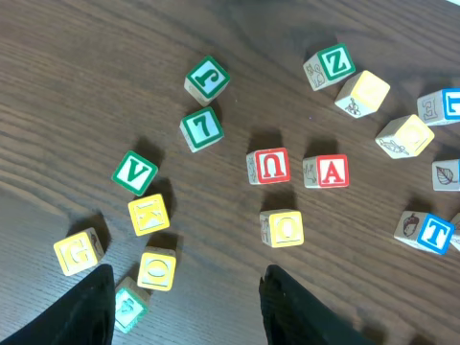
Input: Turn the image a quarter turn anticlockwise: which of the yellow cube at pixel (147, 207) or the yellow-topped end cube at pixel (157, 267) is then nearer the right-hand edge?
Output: the yellow-topped end cube
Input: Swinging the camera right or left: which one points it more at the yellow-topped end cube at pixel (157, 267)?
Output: left
